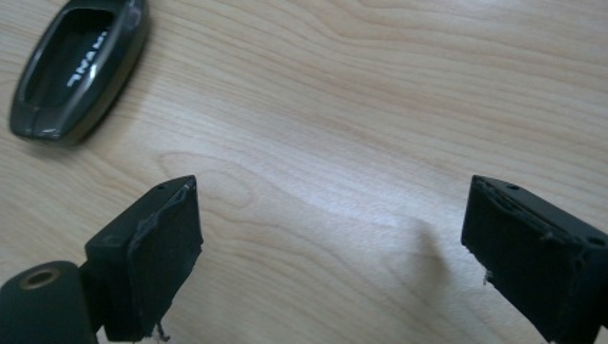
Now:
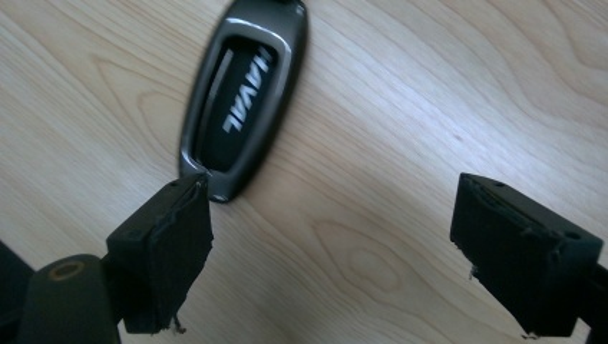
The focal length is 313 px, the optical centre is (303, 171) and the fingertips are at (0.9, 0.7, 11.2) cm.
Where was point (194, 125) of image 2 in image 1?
[32, 77]
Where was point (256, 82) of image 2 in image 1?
[98, 46]
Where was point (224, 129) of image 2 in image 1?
[68, 85]
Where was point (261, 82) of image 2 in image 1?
[100, 44]
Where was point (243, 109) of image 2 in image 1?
[85, 65]
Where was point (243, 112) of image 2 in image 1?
[84, 67]
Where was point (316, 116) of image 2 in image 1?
[160, 72]
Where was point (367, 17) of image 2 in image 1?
[201, 5]
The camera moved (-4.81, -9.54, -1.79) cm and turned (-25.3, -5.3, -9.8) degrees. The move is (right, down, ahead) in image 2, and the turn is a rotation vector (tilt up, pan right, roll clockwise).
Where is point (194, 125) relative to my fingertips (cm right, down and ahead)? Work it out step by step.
Match in image 1: (32, 77)
Lens distortion: small
Corrected for the turn = (32, 77) rotated by (25.3, 5.3, 9.8) degrees = (42, -153)
Disparity in y = -153 - 125 = -278 px
Pixels from centre = -153 - 171 = -324 px
Depth = (focal length * move down - pixels from centre * move ahead) / disparity = (313 * (-9.54) - (-324) * (-1.79)) / (-278) = (-2986.02 - 579.96) / (-278) = -3565.98 / (-278) = 12.8 cm
Right of the camera = (x - centre x) * depth / focal length = (194 - 303) * 12.8 / 313 = -4.5 cm
Down from the camera = (y - centre y) * depth / focal length = (125 - 171) * 12.8 / 313 = -1.9 cm
Offset = (right, down, depth) - fingertips = (-4.5, -1.9, 12.8) - (0.9, 0.7, 11.2) = (-5.4, -2.6, 1.6) cm
Between the fingers? no
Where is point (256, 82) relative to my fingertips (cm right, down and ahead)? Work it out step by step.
Match in image 1: (98, 46)
Lens distortion: small
Corrected for the turn = (98, 46) rotated by (25.3, 5.3, 9.8) degrees = (114, -196)
Disparity in y = -196 - 82 = -278 px
Pixels from centre = -196 - 171 = -367 px
Depth = (focal length * move down - pixels from centre * move ahead) / disparity = (313 * (-9.54) - (-367) * (-1.79)) / (-278) = (-2986.02 - 656.93) / (-278) = -3642.95 / (-278) = 13.1 cm
Right of the camera = (x - centre x) * depth / focal length = (256 - 303) * 13.1 / 313 = -2.0 cm
Down from the camera = (y - centre y) * depth / focal length = (82 - 171) * 13.1 / 313 = -3.7 cm
Offset = (right, down, depth) - fingertips = (-2.0, -3.7, 13.1) - (0.9, 0.7, 11.2) = (-2.9, -4.4, 1.9) cm
Between the fingers? no
